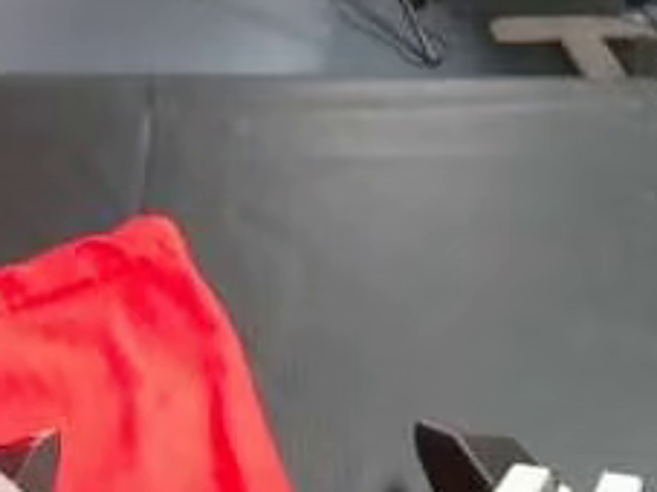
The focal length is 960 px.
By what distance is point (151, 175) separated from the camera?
12.82 inches

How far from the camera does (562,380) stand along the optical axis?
268mm

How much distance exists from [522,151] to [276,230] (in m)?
0.10

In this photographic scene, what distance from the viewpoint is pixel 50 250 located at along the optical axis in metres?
0.29

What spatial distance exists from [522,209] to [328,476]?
0.12 meters

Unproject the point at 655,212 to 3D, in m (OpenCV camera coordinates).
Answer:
(0.104, -0.011, 0.325)

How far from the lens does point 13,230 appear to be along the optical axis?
0.30 m

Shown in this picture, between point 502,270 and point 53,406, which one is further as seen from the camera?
point 502,270

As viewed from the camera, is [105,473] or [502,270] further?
[502,270]

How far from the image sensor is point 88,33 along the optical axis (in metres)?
2.07

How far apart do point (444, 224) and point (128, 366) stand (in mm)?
114

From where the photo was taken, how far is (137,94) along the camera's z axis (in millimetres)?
364

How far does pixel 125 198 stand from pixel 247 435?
110mm

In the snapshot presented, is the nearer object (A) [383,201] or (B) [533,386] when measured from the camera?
(B) [533,386]

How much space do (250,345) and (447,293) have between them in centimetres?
6.2

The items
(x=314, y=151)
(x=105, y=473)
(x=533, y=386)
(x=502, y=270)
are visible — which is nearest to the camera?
(x=105, y=473)

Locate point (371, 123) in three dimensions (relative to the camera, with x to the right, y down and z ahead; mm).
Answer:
(15, -45, 355)

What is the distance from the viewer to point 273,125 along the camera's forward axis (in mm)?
352

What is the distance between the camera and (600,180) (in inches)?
13.20

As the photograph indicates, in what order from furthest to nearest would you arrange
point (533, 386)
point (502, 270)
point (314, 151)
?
point (314, 151), point (502, 270), point (533, 386)

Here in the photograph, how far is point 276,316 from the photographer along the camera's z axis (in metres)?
0.28

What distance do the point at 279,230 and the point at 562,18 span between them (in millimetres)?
1935

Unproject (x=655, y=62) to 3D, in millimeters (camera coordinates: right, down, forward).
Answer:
(641, -366, 1986)
